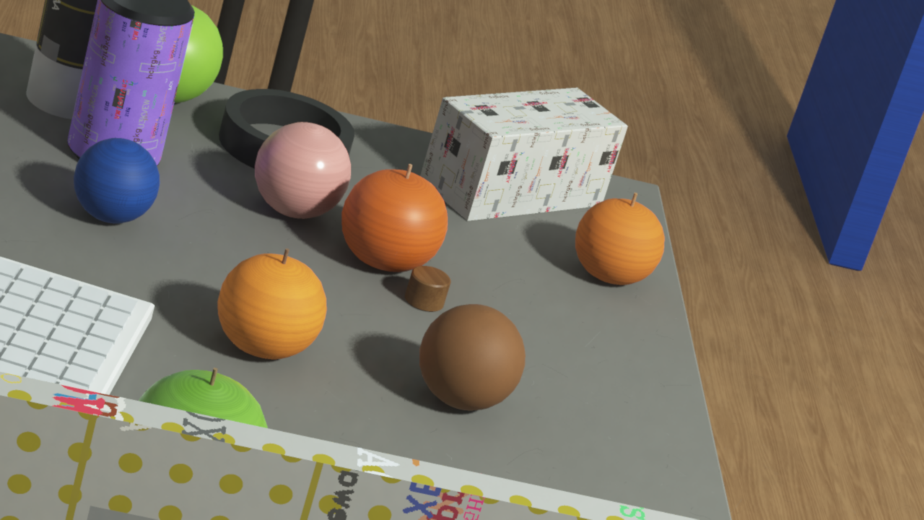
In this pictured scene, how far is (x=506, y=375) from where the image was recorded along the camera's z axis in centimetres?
154.3

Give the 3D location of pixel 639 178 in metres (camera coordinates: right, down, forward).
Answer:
(0.250, -0.114, 3.506)

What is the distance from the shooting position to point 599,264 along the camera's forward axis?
5.765ft

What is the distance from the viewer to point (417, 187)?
1.684 m

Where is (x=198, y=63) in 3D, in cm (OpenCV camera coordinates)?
(-19.2, -14.2, 181.3)

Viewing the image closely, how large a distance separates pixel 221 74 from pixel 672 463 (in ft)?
6.213

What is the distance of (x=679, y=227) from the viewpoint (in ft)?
11.149

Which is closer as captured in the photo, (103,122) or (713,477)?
(713,477)

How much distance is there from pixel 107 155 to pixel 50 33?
16.6cm

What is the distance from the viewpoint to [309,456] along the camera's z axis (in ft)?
3.837

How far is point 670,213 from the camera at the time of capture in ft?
11.259

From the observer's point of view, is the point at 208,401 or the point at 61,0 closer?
the point at 208,401

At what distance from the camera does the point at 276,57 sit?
9.760 ft

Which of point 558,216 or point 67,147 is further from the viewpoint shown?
point 558,216

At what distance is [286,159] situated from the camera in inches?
67.05

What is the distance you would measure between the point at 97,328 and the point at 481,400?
239 millimetres

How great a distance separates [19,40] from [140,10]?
0.231 metres
